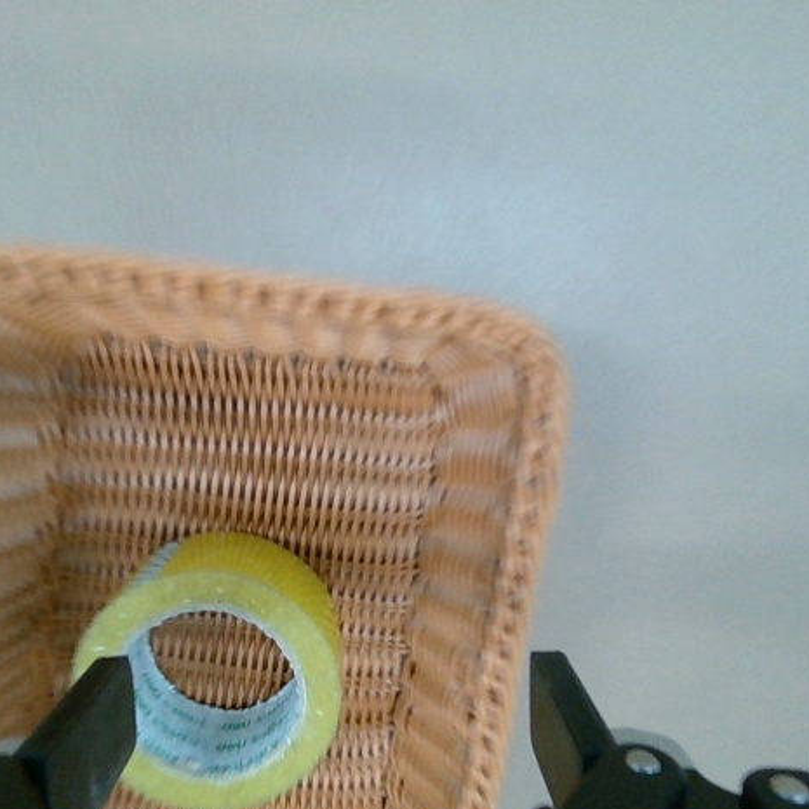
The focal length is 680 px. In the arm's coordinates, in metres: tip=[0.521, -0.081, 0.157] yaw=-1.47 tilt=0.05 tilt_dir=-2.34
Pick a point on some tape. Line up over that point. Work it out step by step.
Tape: at (204, 757)
Spot straight below the gripper: (339, 501)
Gap right in the picture ≈ -0.060 m
Gap up in the picture ≈ -0.104 m
Picture right, in the arm's axes = (cos(yaw), sin(yaw)) = (cos(-1.47), sin(-1.47)) = (0.101, -0.995)
Picture up, in the arm's axes = (-sin(yaw), cos(yaw)) = (0.995, 0.101)
Move = gap right · picture right + gap up · picture up = -0.060 · (0.101, -0.995) + (-0.104) · (0.995, 0.101) = (-0.110, 0.049) m
Target = tip + move = (0.521, -0.081) + (-0.110, 0.049) = (0.411, -0.032) m
Length of the move = √((-0.110)² + 0.049²) = 0.120 m
Lined up already (within 0.02 m)? 0.120 ≥ 0.02, so no
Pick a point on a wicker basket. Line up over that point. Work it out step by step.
Wicker basket: at (115, 407)
Spot straight below the gripper: (339, 501)
Gap right in the picture ≈ -0.098 m
Gap up in the picture ≈ 0.045 m
Picture right, in the arm's axes = (cos(yaw), sin(yaw)) = (cos(-1.47), sin(-1.47)) = (0.101, -0.995)
Picture up, in the arm's axes = (-sin(yaw), cos(yaw)) = (0.995, 0.101)
Move = gap right · picture right + gap up · picture up = -0.098 · (0.101, -0.995) + 0.045 · (0.995, 0.101) = (0.035, 0.102) m
Target = tip + move = (0.521, -0.081) + (0.035, 0.102) = (0.556, 0.021) m
Length of the move = √(0.035² + 0.102²) = 0.108 m
Lined up already (within 0.02 m)? 0.108 ≥ 0.02, so no
